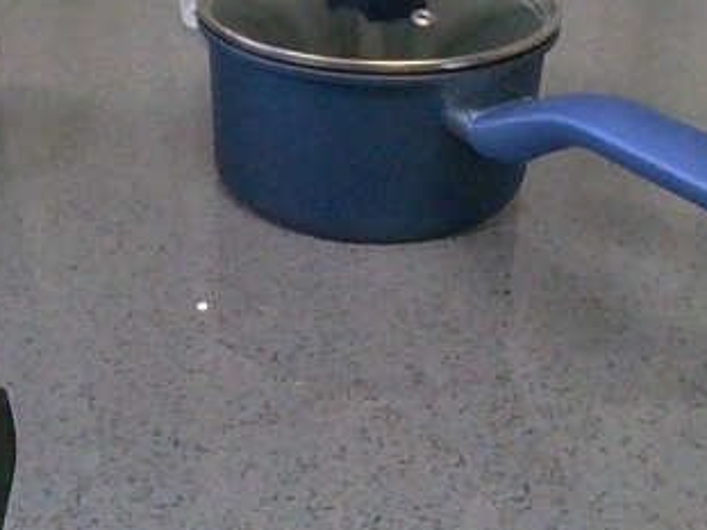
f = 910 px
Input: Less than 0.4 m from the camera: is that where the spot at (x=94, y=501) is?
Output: Yes
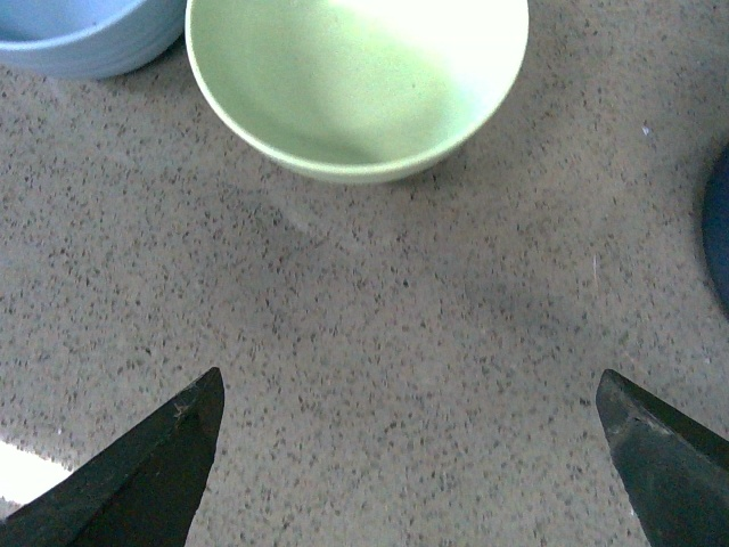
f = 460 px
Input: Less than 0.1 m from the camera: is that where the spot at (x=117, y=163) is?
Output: No
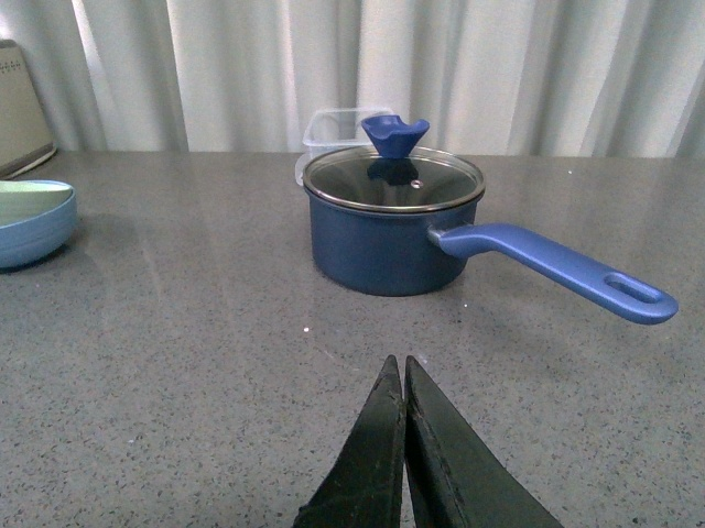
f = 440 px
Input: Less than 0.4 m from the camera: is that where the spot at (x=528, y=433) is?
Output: Yes
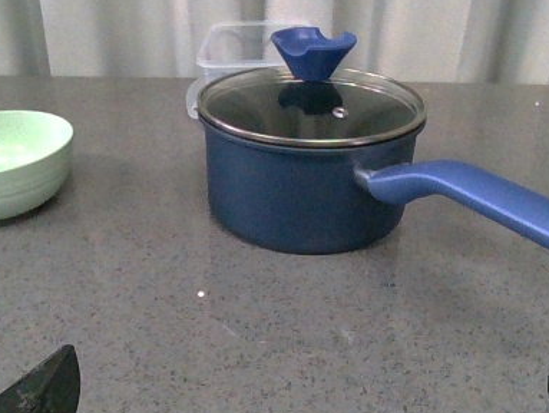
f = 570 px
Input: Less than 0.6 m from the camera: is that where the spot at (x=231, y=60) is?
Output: No
